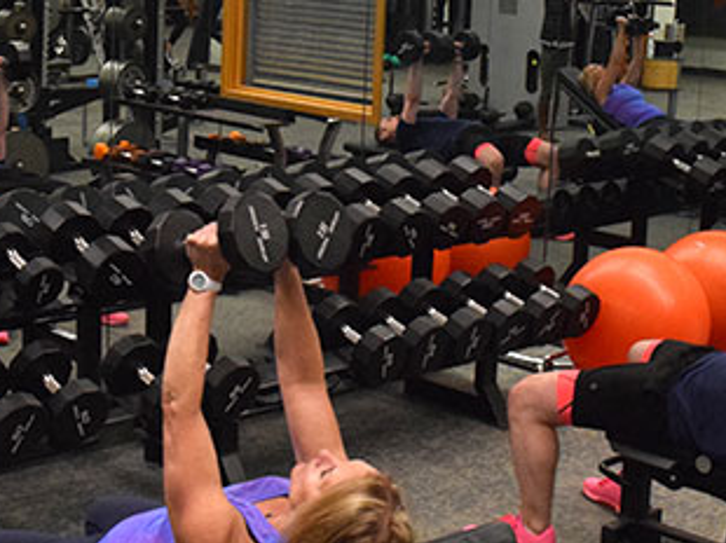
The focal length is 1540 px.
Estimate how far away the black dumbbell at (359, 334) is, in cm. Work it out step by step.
Edges: (323, 296), (400, 377)
Physical span ≈ 28.2 cm
Span in pixels = √((400 - 323)² + (377 - 296)²) = 112 px
Depth = focal length · physical span / span in pixels = 1540 · 28.2 / 112 = 387.8 cm
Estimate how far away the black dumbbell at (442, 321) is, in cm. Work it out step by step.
Edges: (420, 279), (420, 374)
Physical span ≈ 25.0 cm
Span in pixels = 374 - 279 = 95 px
Depth = focal length · physical span / span in pixels = 1540 · 25.0 / 95 = 405.3 cm
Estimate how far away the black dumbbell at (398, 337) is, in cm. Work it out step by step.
Edges: (358, 344), (453, 344)
Physical span ≈ 24.5 cm
Span in pixels = 453 - 358 = 95 px
Depth = focal length · physical span / span in pixels = 1540 · 24.5 / 95 = 397.2 cm
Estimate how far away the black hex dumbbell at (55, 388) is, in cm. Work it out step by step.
Edges: (20, 349), (96, 438)
Physical span ≈ 26.0 cm
Span in pixels = √((96 - 20)² + (438 - 349)²) = 117 px
Depth = focal length · physical span / span in pixels = 1540 · 26.0 / 117 = 342.2 cm
